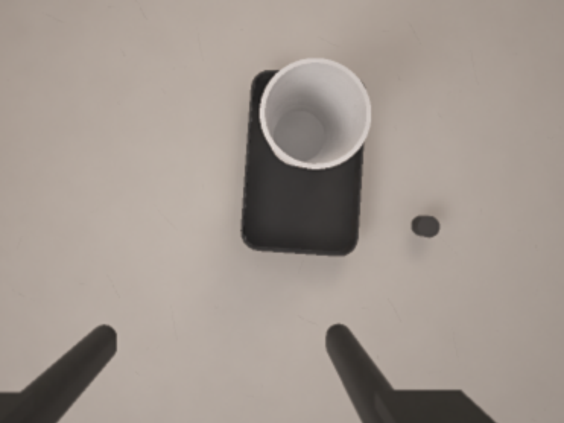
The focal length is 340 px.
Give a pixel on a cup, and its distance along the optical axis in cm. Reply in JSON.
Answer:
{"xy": [315, 113], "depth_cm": 29.4}

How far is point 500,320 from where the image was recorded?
12.84 inches

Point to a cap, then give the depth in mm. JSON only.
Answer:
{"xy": [424, 225], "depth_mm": 304}

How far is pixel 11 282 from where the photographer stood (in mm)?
284

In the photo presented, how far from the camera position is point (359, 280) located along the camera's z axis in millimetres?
313

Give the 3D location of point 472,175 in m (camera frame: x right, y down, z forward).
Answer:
(0.169, -0.033, 0.321)

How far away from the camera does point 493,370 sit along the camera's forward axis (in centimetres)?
32.6

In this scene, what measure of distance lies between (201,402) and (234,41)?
0.321m

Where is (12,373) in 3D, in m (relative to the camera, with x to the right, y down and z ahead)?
(-0.235, 0.141, 0.286)

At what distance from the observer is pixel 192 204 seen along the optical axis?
0.297 metres

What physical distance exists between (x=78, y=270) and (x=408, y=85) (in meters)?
0.337

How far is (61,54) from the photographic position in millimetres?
283

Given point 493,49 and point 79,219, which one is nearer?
point 79,219

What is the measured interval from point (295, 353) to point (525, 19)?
366 millimetres

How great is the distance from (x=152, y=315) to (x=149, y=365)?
4.4 centimetres

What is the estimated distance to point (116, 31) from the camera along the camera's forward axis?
287mm

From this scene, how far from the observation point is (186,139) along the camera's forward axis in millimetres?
295

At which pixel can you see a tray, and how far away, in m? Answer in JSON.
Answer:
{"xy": [297, 195], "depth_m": 0.303}
